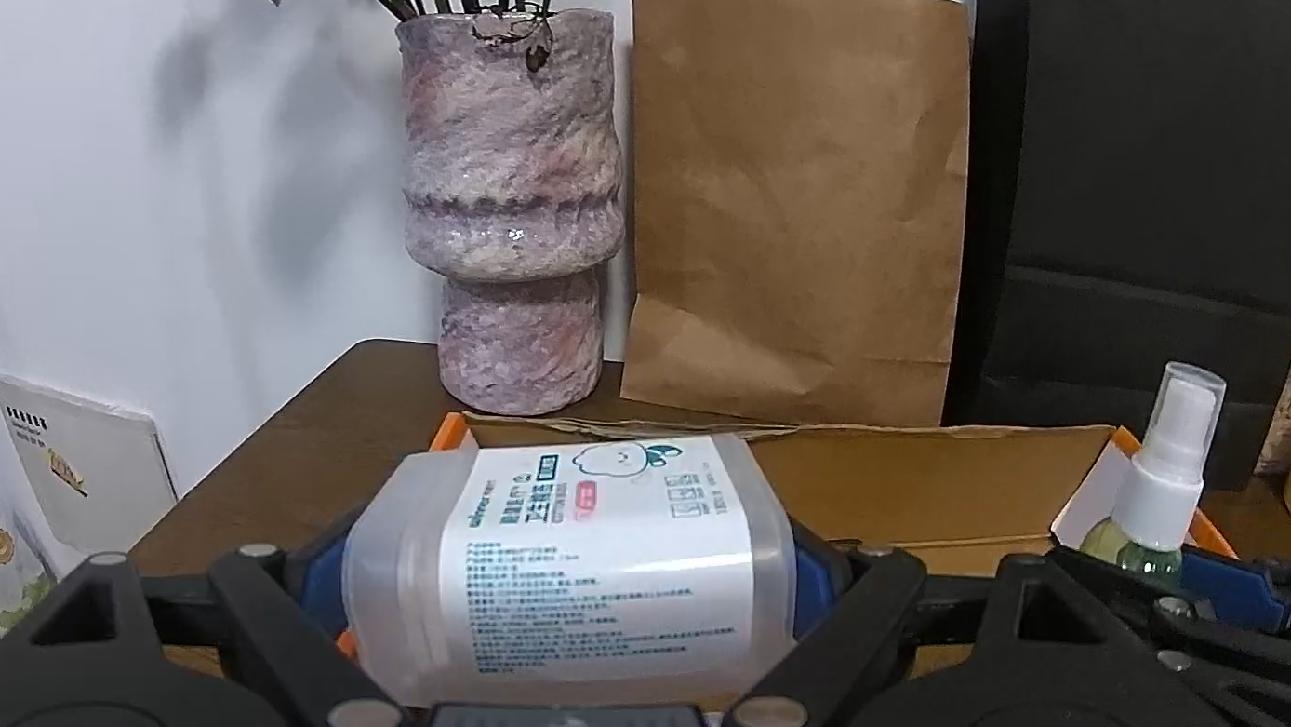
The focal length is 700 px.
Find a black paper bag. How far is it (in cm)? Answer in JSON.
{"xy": [1141, 225], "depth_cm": 28.3}
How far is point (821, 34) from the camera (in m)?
0.35
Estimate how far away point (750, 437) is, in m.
0.29
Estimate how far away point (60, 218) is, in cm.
63.4
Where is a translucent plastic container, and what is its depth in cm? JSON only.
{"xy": [511, 574], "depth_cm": 9.6}
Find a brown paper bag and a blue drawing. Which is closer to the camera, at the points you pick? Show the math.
Brown paper bag: pixel (800, 120), depth ≈ 36.6 cm
Blue drawing: pixel (619, 461), depth ≈ 11.9 cm
Compare the depths: 11.9 < 36.6
Answer: blue drawing
